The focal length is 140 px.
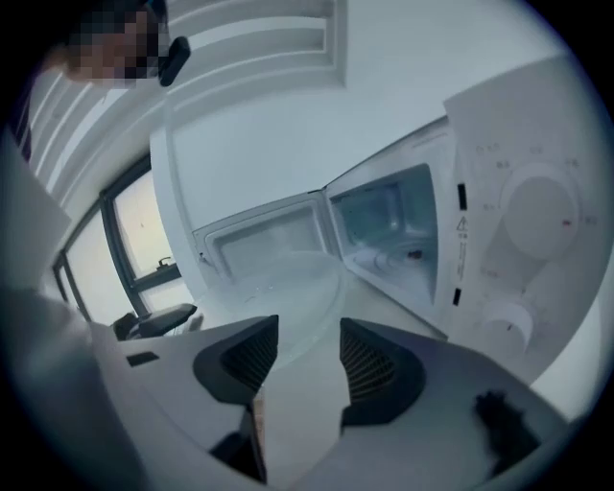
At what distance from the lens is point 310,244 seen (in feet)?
1.270

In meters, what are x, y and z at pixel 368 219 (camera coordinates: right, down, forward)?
(0.189, -0.079, 0.423)

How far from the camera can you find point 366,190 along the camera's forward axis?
38.8 centimetres

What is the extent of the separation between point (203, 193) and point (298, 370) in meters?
0.693

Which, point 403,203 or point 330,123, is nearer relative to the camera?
point 403,203

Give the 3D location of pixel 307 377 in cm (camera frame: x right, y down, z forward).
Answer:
(0.0, 18.9, 16.3)

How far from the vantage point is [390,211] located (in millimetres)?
434

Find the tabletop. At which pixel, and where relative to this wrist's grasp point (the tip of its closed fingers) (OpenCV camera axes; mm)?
(384, 301), offset (163, 64, 158)

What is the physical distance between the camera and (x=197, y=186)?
51.7 cm

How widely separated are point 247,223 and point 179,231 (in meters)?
0.456

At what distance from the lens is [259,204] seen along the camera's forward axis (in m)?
0.572

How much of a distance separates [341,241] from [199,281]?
636mm

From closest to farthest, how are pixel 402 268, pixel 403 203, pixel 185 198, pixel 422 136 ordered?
pixel 422 136, pixel 402 268, pixel 403 203, pixel 185 198

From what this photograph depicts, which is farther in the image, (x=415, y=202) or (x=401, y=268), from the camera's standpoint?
(x=415, y=202)

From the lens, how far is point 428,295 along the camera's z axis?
176mm

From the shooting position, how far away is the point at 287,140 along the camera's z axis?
1.792 feet

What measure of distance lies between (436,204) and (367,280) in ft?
0.774

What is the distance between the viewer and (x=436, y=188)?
0.106 meters
